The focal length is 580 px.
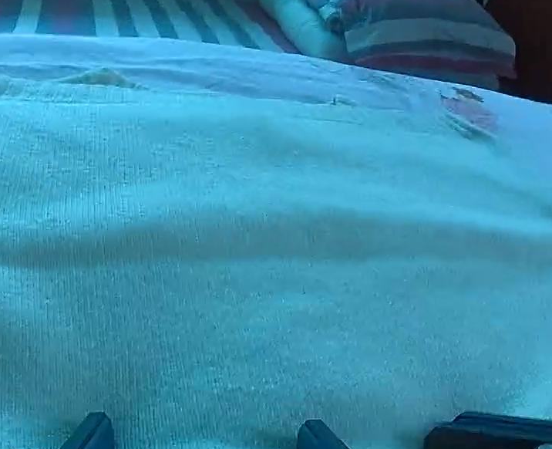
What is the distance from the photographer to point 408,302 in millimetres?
217

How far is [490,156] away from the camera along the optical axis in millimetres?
363

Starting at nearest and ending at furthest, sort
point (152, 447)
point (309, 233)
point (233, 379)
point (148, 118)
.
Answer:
point (152, 447)
point (233, 379)
point (309, 233)
point (148, 118)

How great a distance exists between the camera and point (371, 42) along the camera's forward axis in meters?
1.317

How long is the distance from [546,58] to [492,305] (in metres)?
1.538

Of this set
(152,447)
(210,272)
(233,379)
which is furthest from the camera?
(210,272)

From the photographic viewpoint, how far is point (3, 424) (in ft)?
0.453

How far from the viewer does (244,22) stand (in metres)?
1.649

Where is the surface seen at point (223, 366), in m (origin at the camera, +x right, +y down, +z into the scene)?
(-0.016, 0.043, 0.171)

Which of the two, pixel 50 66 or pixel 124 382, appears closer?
pixel 124 382

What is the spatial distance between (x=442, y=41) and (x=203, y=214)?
1.298m

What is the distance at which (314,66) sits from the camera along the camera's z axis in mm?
462

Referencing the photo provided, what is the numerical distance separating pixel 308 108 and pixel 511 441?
0.251m

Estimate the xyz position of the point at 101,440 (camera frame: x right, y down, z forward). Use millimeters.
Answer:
(-41, 51, 127)

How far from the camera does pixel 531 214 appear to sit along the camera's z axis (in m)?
0.298

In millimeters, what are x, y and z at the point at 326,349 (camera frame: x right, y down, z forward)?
(17, 41, 187)

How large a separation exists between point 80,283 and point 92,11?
1.519 meters

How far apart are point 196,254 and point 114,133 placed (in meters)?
0.092

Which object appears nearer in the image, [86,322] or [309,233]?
[86,322]

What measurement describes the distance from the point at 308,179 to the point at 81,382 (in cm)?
14.6

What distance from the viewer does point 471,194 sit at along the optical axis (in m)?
0.304

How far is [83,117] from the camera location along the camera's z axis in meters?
0.270

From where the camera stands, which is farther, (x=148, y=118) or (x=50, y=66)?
(x=50, y=66)
